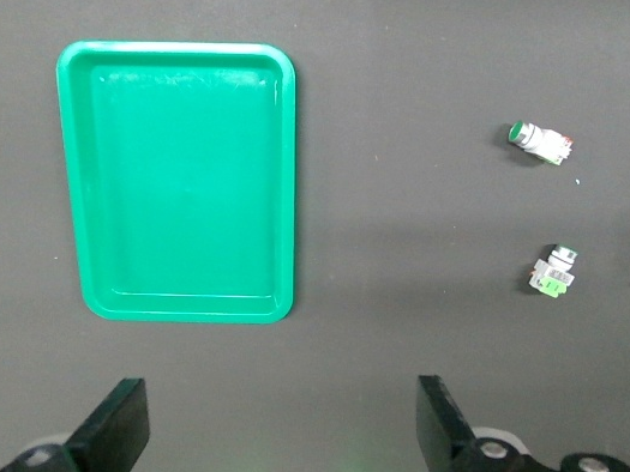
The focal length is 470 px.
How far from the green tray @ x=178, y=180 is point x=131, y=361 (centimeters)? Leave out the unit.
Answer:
26.4
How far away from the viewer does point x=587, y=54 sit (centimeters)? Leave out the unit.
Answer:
52.5
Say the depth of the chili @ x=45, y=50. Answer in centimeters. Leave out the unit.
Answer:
Not in this picture
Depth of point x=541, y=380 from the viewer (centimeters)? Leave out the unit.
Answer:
64.2
